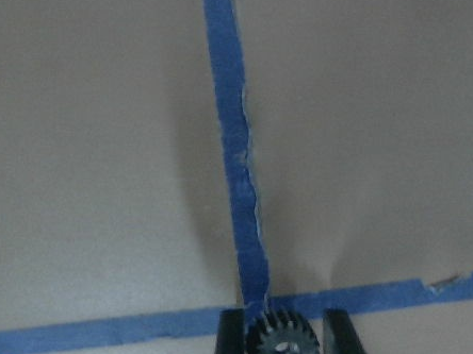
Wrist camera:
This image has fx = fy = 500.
What's the straight-line gap from fingertip to the gear? (Unit: m)
Answer: 0.011 m
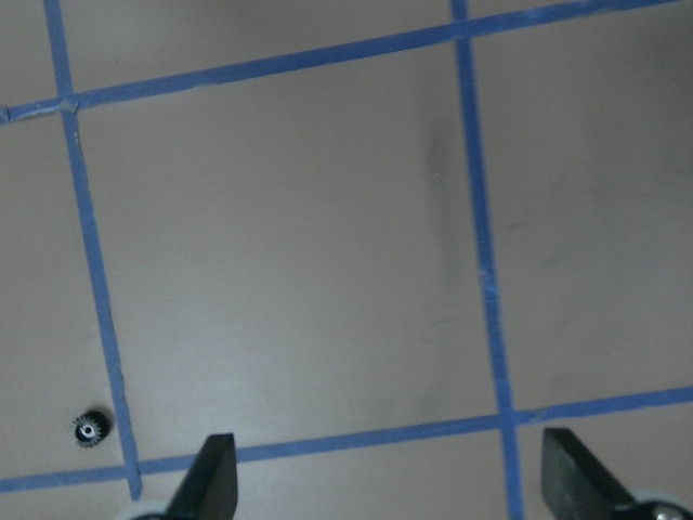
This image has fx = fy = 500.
What's the straight-line gap from fingertip to the small black bearing gear? (Unit: m)
Answer: 0.300 m
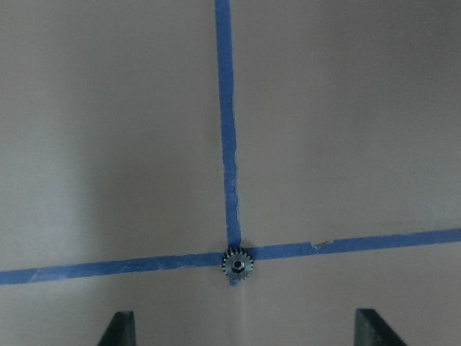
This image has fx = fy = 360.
What's the straight-line gap from fingertip to the gear? (Unit: m)
Answer: 0.094 m
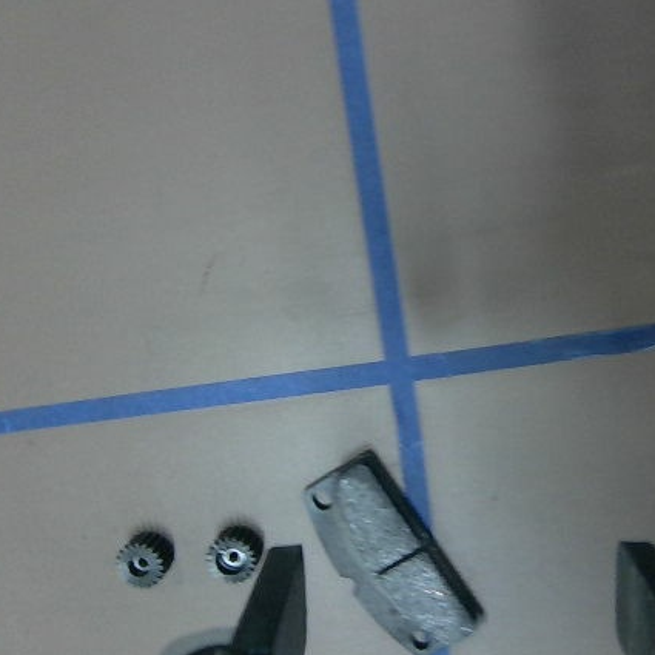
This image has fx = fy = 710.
What's the straight-line gap from fingertip to the gear at (144, 561)? (Unit: m)
Answer: 0.210 m
